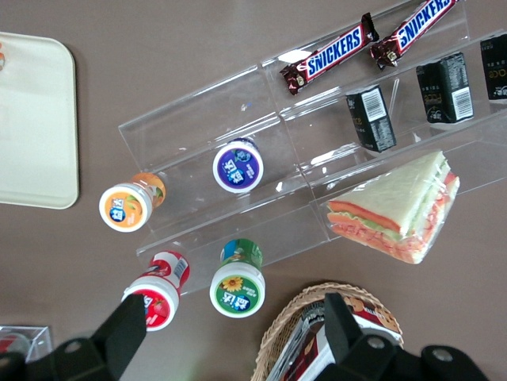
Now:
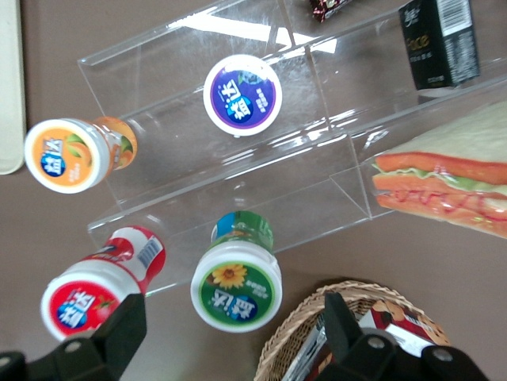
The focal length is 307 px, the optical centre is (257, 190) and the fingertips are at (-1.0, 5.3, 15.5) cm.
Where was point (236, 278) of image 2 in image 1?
[237, 285]
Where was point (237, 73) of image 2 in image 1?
[234, 155]
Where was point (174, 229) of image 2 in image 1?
[195, 252]
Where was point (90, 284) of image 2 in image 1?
[149, 291]
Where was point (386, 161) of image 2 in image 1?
[334, 205]
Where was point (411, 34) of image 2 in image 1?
[352, 114]
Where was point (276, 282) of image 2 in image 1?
[260, 287]
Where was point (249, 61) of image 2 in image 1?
[241, 146]
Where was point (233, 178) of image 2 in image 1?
[234, 216]
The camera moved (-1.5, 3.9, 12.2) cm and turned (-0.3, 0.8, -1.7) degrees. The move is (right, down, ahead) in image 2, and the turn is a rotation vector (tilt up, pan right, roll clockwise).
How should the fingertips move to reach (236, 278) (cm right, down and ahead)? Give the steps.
Same point in image 1: (237, 285)
Lens distortion: small
Without the rotation = (237, 285) rotated by (0.3, -0.8, 1.7) degrees = (230, 283)
Parallax in x = 230 - 236 = -6 px, too small to triangulate
Depth by eye ≈ 17.8 cm
Right of the camera = (x - centre x) · depth / focal length = (236 - 257) · 17.8 / 307 = -1.2 cm
Down from the camera = (y - centre y) · depth / focal length = (278 - 190) · 17.8 / 307 = 5.1 cm
From the fingertips = (right, down, depth) - fingertips = (-1.2, 5.1, 17.8) - (-1.0, 5.3, 15.5) = (-0.2, -0.2, 2.3) cm
Between the fingers? no
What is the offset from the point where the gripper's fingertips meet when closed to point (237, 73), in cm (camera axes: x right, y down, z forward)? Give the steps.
Same point in image 1: (234, 155)
Lens distortion: small
Without the rotation = (234, 155) rotated by (0.3, -0.8, 1.7) degrees = (231, 153)
Parallax in y = 153 - 73 = 80 px
Pixels from centre = 153 - 190 = -37 px
Depth = (focal length · move down - pixels from centre · move ahead) / parallax = (307 · 3.9 - (-37) · 12.2) / 80 = (1197.3 - (-451.4)) / 80 = 1648.7 / 80 = 20.6 cm
Right of the camera = (x - centre x) · depth / focal length = (237 - 257) · 20.6 / 307 = -1.3 cm
Down from the camera = (y - centre y) · depth / focal length = (73 - 190) · 20.6 / 307 = -7.9 cm
From the fingertips = (right, down, depth) - fingertips = (-1.3, -7.9, 20.6) - (-1.0, 5.3, 15.5) = (-0.3, -13.2, 5.1) cm
Between the fingers? no
